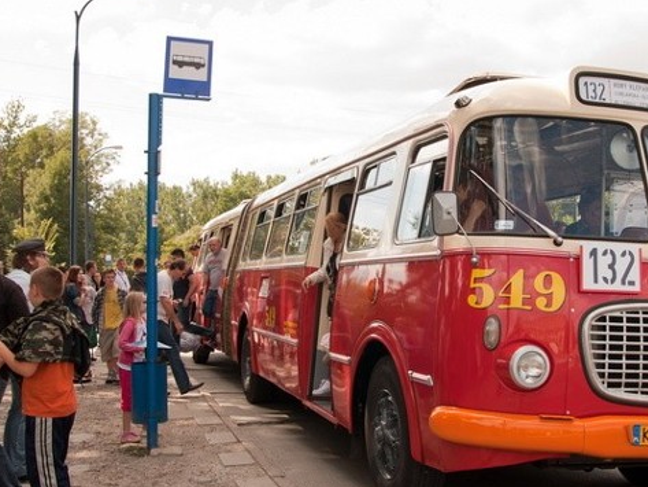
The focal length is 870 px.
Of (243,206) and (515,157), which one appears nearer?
(515,157)

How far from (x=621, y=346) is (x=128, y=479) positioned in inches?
161

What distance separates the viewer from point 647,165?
548 cm

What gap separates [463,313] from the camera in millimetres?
5008

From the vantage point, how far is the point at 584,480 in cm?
691

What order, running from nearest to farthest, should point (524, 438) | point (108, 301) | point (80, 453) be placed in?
point (524, 438) → point (80, 453) → point (108, 301)

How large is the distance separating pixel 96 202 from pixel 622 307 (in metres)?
74.1

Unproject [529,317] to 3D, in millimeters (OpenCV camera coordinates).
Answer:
(1169, 421, 4897)

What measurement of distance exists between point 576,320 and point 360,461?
139 inches

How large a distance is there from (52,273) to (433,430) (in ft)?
8.56

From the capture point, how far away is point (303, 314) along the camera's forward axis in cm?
848

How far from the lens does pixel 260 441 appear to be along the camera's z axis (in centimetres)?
879

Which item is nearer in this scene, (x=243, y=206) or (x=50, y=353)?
(x=50, y=353)

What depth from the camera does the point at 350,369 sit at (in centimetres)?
666

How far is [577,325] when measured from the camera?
16.0 ft

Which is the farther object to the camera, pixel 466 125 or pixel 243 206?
pixel 243 206

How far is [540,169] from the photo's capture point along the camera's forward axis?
5307 mm

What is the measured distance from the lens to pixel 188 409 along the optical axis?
34.6ft

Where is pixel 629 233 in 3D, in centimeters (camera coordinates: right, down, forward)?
(188, -6, 525)

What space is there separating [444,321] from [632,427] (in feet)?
3.95

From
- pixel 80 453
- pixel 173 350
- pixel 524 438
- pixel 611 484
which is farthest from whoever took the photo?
pixel 173 350

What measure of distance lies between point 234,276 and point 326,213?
15.3 ft

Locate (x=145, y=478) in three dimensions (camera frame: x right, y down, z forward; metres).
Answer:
(-1.40, 1.86, 7.08)
